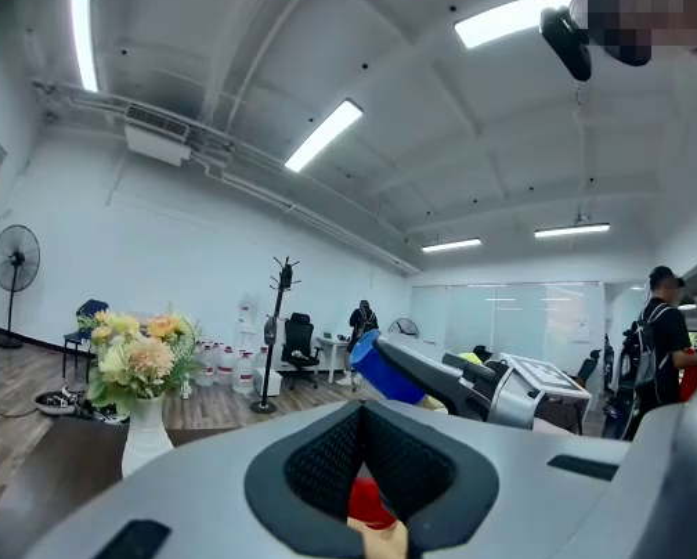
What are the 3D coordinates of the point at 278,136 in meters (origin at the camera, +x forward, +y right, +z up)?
(2.728, -1.034, 2.122)

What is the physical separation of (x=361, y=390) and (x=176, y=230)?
3619 millimetres

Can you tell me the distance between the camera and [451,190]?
3475 mm

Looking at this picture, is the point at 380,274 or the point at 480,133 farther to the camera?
the point at 380,274

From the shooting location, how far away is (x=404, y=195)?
154.67 inches

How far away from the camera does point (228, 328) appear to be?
2.770m

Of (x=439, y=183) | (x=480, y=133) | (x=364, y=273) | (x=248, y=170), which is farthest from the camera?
(x=364, y=273)

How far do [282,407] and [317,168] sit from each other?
3.713m

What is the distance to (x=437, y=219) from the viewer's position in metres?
4.134

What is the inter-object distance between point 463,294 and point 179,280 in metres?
5.269

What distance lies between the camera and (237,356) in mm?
2380

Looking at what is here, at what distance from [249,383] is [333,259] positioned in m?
2.675

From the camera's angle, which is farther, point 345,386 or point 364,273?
point 364,273

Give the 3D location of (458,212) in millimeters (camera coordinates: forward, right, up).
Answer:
(3794, 2169, 1373)

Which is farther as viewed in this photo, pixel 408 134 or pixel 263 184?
pixel 263 184

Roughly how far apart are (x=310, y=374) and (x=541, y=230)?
14.743 feet

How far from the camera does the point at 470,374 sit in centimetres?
12.8

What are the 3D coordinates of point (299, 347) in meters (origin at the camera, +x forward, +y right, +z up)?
(3.183, -0.793, -1.087)

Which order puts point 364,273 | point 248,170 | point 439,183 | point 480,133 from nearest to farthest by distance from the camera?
1. point 480,133
2. point 248,170
3. point 439,183
4. point 364,273

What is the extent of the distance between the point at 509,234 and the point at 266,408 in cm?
543.7

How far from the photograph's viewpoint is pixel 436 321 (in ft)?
15.119

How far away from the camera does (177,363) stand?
0.750 ft

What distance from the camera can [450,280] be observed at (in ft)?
15.366
